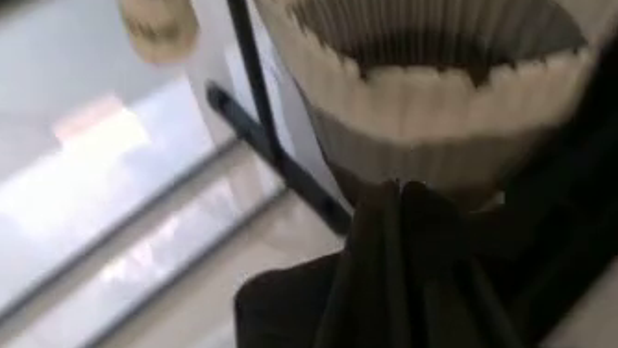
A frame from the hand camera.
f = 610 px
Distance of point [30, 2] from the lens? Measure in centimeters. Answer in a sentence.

Its depth is about 135.2 cm.

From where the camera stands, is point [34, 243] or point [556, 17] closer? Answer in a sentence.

Point [556, 17] is closer.

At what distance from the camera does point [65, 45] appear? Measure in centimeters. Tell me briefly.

129.0 cm from the camera.

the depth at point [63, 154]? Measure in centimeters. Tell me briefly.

115.8 cm or so.

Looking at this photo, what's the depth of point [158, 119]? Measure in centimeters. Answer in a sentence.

Point [158, 119] sits about 118.6 cm away.

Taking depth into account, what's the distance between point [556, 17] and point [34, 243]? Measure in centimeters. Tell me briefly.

Roughly 93.1 cm in a straight line.

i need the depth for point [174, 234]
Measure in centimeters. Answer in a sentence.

The depth is 105.8 cm.

